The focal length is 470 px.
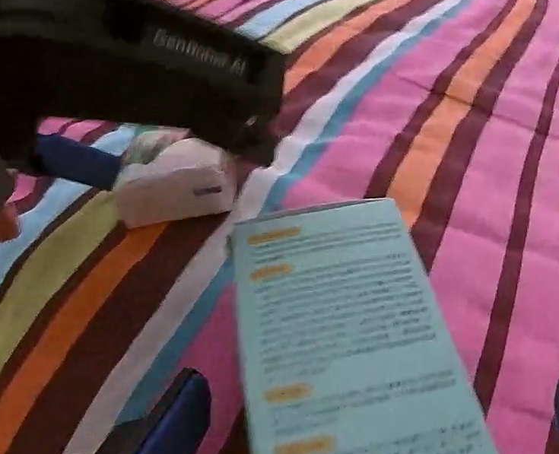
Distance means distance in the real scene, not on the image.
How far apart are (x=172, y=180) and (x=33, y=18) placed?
10.9cm

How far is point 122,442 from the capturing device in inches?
3.31

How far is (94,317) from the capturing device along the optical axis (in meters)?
0.174

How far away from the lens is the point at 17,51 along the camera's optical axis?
87 millimetres

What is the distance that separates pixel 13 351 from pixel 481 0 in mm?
435

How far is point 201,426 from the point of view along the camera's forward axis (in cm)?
11.2

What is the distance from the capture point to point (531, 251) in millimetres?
163

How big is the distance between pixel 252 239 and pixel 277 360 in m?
0.037

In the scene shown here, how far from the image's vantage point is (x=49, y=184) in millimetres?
243

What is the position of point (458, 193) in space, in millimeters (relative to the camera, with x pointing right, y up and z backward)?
(77, 15, -191)

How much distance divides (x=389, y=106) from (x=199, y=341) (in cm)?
16.0

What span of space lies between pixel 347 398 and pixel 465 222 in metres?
0.116

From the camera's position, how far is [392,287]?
10.6 centimetres

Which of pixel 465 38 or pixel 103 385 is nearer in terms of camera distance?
pixel 103 385

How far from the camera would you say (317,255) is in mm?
116

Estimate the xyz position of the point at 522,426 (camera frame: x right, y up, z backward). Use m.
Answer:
(0.071, -0.061, -0.117)

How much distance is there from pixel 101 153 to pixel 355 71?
156mm

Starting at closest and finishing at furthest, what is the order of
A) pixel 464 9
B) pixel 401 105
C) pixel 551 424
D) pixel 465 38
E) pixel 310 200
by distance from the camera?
pixel 551 424
pixel 310 200
pixel 401 105
pixel 465 38
pixel 464 9

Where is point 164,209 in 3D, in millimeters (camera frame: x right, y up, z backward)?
(-51, 8, -200)

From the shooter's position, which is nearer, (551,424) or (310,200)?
(551,424)

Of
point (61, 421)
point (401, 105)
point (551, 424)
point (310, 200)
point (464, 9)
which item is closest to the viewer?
point (551, 424)

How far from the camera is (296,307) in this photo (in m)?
0.106
